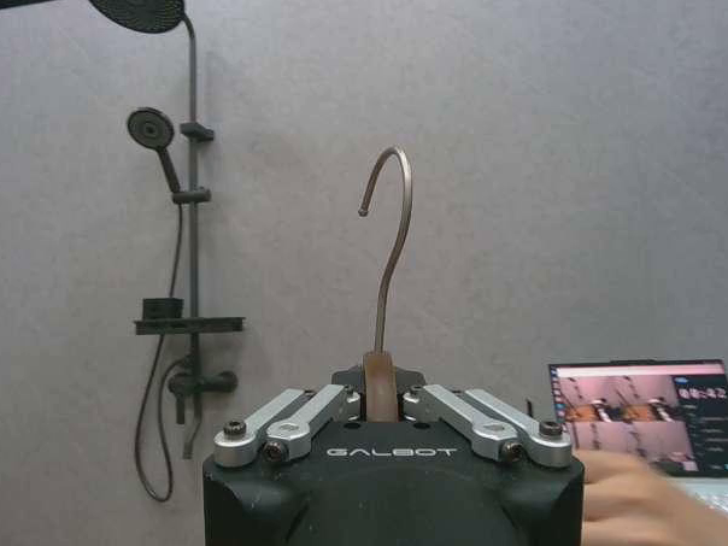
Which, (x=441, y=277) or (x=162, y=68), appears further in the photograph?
(x=162, y=68)

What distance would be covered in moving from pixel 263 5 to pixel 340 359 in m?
1.083

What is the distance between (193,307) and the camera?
131.6 centimetres

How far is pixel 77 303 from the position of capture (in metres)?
1.443

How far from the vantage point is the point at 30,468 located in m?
1.429

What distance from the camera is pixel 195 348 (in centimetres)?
130.4

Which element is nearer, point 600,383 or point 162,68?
point 600,383

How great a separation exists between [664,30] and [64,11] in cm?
180.1

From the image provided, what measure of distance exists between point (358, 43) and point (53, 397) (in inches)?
55.81

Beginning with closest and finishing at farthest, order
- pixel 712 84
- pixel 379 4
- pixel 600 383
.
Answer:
pixel 600 383 → pixel 712 84 → pixel 379 4

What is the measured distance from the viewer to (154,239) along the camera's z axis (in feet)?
4.640

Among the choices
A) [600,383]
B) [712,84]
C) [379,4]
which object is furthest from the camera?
[379,4]

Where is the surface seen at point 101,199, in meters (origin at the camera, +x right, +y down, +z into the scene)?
(-0.824, -0.232, 1.454)

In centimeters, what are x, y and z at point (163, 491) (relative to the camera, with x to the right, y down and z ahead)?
(-58.7, 63.9, 135.6)

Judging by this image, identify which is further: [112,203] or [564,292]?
[112,203]

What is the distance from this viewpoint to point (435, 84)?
130.9cm

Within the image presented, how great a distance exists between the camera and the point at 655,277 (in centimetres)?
118.7

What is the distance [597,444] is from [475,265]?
51.9cm

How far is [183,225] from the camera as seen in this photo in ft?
4.577

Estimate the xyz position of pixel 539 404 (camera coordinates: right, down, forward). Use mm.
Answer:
(442, 332, 1197)

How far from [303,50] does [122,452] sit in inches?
51.69

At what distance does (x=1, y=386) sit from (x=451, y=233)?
1481mm

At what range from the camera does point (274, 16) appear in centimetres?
140.2
